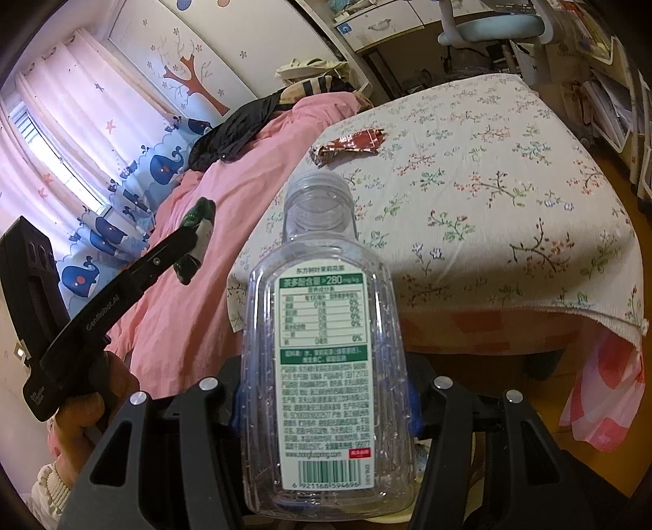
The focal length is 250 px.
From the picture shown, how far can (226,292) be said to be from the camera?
374 mm

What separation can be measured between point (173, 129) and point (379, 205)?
5.709 feet

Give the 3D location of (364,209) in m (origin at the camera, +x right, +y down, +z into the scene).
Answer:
(0.044, -0.072, 0.273)

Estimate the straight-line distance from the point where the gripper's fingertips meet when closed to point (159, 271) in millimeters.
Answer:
116

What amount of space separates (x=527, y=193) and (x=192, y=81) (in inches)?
77.10

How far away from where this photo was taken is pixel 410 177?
26.1 centimetres

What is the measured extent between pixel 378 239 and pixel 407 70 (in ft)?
5.89

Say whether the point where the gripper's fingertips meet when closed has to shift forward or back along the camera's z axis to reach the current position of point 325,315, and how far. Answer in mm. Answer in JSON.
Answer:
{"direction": "back", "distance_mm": 52}

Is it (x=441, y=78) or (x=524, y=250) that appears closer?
(x=524, y=250)

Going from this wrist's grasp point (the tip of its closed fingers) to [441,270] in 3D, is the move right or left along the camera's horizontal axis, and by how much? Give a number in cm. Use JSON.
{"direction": "right", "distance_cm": 8.9}

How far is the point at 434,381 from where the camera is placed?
0.07m

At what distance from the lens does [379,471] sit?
5.5 cm

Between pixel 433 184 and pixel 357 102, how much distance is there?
695mm

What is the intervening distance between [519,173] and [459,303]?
0.450 ft

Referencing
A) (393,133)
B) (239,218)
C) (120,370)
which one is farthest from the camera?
(239,218)

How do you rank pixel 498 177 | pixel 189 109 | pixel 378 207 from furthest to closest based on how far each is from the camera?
pixel 189 109, pixel 378 207, pixel 498 177

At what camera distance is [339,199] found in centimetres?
12.4

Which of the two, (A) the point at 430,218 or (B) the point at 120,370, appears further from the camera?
(A) the point at 430,218

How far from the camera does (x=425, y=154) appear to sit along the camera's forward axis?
0.28 m

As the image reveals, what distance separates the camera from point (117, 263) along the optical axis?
106.2 centimetres

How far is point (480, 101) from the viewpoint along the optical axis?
280 millimetres

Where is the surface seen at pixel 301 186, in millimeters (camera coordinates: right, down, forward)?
(-12, -46, 127)

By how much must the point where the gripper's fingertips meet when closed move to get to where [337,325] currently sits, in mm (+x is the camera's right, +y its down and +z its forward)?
(3, -21, -54)

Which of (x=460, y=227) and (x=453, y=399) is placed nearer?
(x=453, y=399)

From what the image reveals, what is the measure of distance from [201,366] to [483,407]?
363mm

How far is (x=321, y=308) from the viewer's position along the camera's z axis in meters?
0.08

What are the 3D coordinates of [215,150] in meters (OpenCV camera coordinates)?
(-0.618, -0.695, 1.191)
